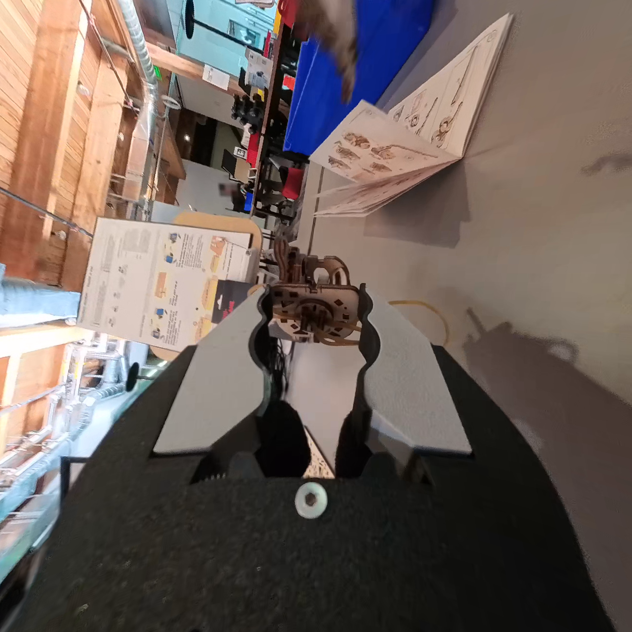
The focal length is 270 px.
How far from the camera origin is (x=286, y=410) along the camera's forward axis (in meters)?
0.098

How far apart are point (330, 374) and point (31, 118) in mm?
5084

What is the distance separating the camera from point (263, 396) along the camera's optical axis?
7.4cm

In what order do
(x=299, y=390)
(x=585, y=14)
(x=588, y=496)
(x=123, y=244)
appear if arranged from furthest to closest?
(x=123, y=244) → (x=299, y=390) → (x=585, y=14) → (x=588, y=496)

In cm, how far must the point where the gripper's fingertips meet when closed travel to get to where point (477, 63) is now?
21.9

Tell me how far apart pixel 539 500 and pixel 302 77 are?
674 millimetres

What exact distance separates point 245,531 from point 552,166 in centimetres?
20.3

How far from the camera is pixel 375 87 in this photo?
1.157 ft

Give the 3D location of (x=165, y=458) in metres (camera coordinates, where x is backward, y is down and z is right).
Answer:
(-0.060, 0.032, -0.034)

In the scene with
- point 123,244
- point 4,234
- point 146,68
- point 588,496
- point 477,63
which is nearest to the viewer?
point 588,496

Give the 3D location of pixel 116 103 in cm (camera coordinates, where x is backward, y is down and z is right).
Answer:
(-451.0, -361.4, -339.0)

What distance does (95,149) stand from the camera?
14.558ft

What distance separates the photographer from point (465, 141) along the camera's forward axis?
0.654ft

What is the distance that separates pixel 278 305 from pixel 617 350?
5.70 inches

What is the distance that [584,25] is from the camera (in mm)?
137

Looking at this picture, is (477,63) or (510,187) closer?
(510,187)

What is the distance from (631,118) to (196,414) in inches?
8.03

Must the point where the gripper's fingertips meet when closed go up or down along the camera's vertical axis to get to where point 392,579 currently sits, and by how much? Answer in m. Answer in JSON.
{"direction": "down", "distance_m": 0.055}

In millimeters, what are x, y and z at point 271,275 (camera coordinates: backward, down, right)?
(-657, -102, -111)

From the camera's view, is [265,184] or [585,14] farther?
[265,184]

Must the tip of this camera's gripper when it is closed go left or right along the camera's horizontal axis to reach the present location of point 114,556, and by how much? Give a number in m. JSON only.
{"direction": "left", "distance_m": 0.033}

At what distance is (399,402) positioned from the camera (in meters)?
0.073

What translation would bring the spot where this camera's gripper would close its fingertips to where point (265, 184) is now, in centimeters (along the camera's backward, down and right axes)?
(-416.4, -213.2, -81.7)

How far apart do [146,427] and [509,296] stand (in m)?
0.178

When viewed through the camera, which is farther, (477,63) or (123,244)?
(123,244)

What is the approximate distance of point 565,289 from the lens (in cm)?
12.5

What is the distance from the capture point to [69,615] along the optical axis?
0.124ft
